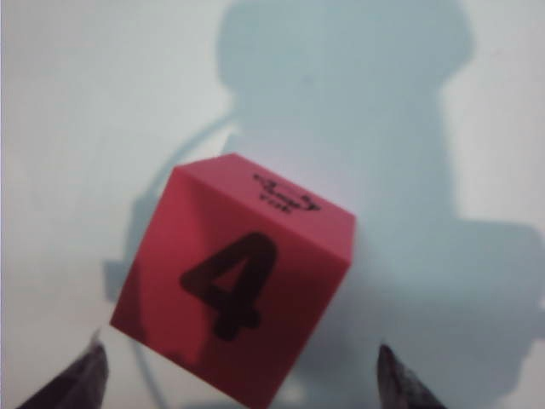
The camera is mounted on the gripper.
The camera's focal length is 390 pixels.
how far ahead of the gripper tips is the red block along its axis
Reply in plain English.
The red block lies ahead of the gripper tips, along the gripper axis, by 1.3 centimeters.
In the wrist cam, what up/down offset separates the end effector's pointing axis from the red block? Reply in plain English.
In the eye-in-hand camera, the up/down gap between the gripper's aim and the red block is 1.7 centimeters up.
